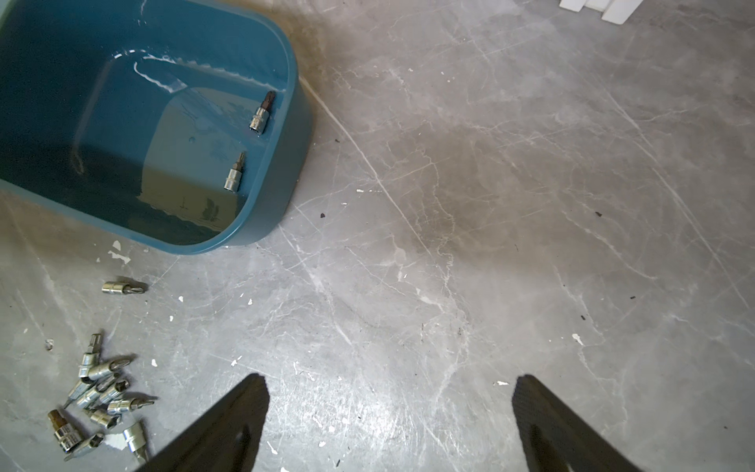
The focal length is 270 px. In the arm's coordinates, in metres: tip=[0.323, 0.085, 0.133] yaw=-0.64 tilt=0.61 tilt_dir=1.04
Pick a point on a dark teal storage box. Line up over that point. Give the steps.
Dark teal storage box: at (135, 85)
Where the gripper would land: (397, 324)
Error right in the picture ~ -0.258 m
Error up in the picture ~ 0.209 m
Picture right, in the arm's axes = (cos(yaw), sin(yaw)) = (cos(-0.64), sin(-0.64)) = (0.802, -0.597)
Picture up, in the arm's axes = (-sin(yaw), cos(yaw)) = (0.597, 0.802)
Move = error right * picture right + error up * picture up = -0.258 * (0.802, -0.597) + 0.209 * (0.597, 0.802) = (-0.082, 0.322) m
Goal = tip + move = (0.323, 0.085) + (-0.082, 0.322) = (0.241, 0.407) m
Distance to move = sqrt((-0.082)**2 + 0.322**2) = 0.332 m
Lined up to begin with (within 0.02 m)? 0.332 >= 0.02, so no
